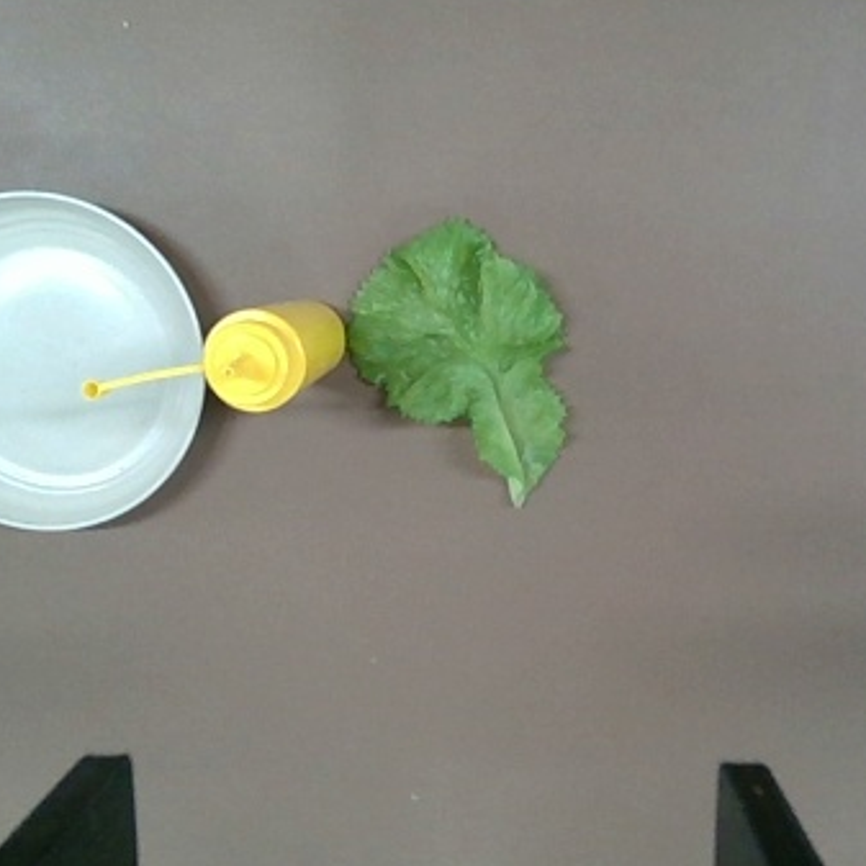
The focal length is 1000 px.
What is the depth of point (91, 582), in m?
0.622
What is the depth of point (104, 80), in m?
0.577
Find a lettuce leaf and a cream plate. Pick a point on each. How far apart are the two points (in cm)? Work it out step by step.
Lettuce leaf: pixel (456, 327), depth ≈ 58.3 cm
Cream plate: pixel (21, 296), depth ≈ 59.0 cm
Offset across the image ≈ 26.0 cm
Depth offset = 59.0 - 58.3 = 0.7 cm
Distance = √(offset across the image² + depth offset²) = √(26.0² + 0.7²) = 26.0 cm
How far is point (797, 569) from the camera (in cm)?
61.7
